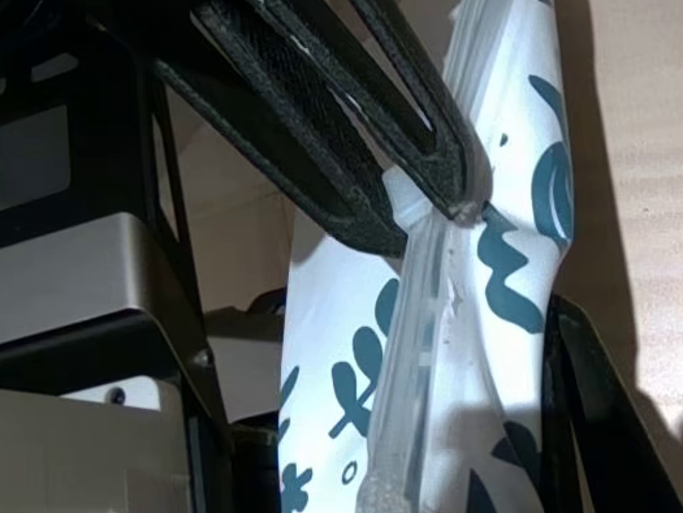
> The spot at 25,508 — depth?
~0.307 meters.
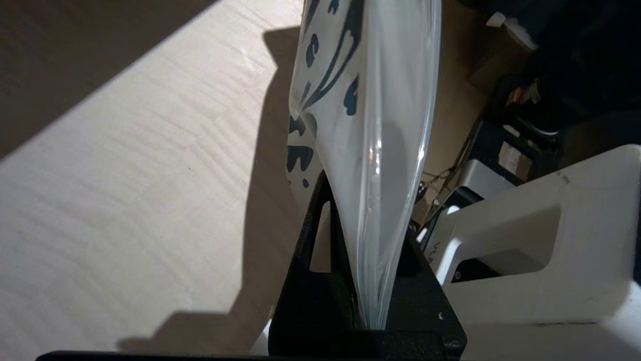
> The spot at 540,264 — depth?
~0.335 meters.
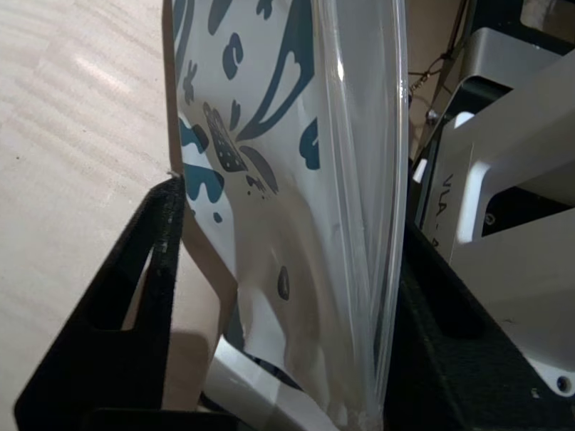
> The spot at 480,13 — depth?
~0.432 meters.
